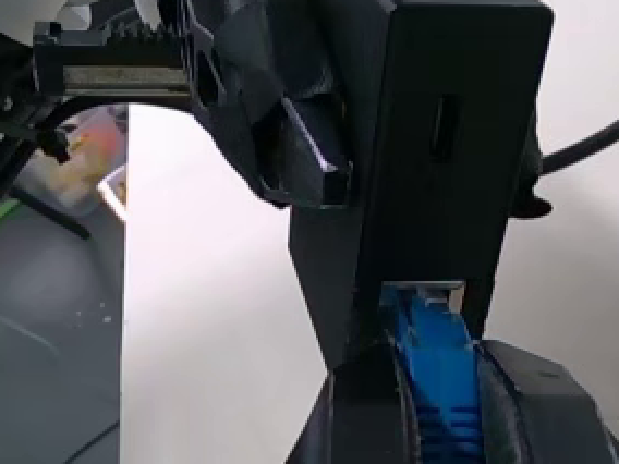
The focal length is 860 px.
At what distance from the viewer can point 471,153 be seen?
100mm

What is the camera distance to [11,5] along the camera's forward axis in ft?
0.767

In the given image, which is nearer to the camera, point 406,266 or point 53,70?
point 406,266

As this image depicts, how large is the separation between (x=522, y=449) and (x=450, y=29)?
0.047 m

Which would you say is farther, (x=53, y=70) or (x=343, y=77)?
(x=53, y=70)

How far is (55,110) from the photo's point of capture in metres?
0.266

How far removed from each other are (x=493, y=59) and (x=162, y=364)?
304 millimetres

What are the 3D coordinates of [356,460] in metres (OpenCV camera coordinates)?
(0.004, 0.019, 0.069)

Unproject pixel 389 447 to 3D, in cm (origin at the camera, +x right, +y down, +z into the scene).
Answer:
(0.7, 1.8, 7.1)

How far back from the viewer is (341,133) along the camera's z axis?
10.6 cm

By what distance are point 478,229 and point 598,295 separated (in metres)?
0.181

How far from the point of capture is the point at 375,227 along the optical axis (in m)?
0.101

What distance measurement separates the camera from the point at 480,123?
0.324 feet

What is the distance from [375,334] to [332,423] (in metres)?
0.035

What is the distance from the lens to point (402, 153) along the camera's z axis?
0.323 feet

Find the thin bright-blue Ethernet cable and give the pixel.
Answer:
[445,406]

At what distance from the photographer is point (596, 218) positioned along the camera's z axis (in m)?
0.293
